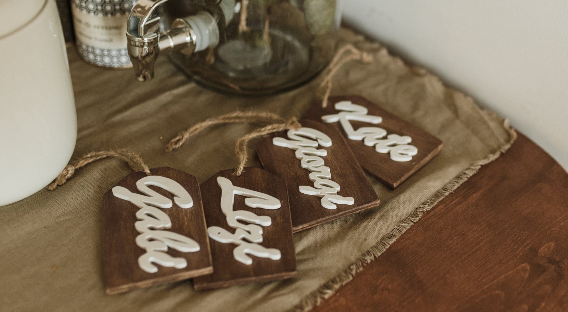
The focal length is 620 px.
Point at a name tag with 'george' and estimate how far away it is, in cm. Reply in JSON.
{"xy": [317, 174], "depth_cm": 44.7}
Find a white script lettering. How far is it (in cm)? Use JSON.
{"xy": [158, 222], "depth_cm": 39.8}
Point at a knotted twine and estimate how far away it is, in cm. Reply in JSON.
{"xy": [245, 138], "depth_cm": 46.8}
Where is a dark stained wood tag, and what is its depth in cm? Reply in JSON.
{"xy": [379, 137], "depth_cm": 48.6}
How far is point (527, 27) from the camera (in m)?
0.491
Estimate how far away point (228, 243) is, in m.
0.396
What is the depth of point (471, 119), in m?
0.528
